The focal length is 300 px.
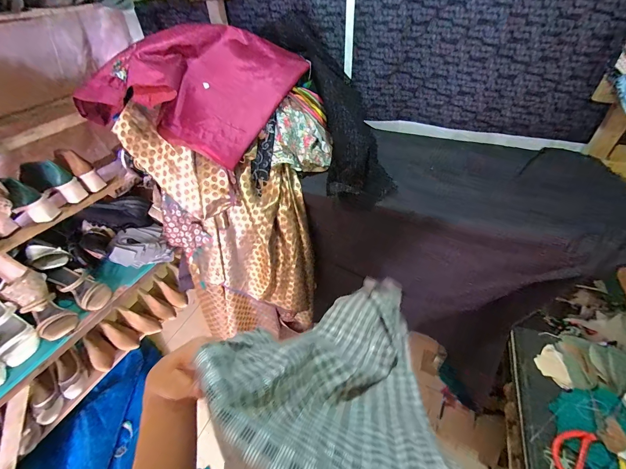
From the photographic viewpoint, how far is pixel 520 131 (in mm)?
1119

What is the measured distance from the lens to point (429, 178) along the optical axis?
0.928m

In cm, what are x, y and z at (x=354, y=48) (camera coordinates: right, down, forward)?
(15.6, -69.3, 111.8)

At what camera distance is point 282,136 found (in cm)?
85.7

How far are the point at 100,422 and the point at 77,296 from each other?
605 mm

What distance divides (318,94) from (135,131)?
1.805 feet

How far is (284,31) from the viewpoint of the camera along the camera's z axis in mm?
1140

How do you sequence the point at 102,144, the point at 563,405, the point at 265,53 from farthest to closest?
the point at 102,144, the point at 265,53, the point at 563,405

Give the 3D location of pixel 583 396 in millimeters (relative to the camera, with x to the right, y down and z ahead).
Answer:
(593, 355, 658)

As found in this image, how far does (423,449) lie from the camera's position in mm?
365

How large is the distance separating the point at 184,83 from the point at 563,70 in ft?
3.858

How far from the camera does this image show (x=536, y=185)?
2.795 feet

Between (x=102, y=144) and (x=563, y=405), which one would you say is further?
(x=102, y=144)

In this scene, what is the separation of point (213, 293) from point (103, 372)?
53.5cm

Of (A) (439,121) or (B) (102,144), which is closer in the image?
(A) (439,121)

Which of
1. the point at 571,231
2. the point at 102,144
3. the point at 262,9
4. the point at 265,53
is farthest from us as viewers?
the point at 102,144

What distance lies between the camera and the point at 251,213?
0.829m

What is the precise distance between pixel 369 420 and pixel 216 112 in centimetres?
79.4

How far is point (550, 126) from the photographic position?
1.078m

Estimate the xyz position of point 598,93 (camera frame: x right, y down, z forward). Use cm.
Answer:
(84.9, -42.0, 89.5)

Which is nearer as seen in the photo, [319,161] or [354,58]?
[319,161]

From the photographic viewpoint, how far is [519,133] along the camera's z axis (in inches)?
44.29

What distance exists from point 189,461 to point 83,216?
93.5cm
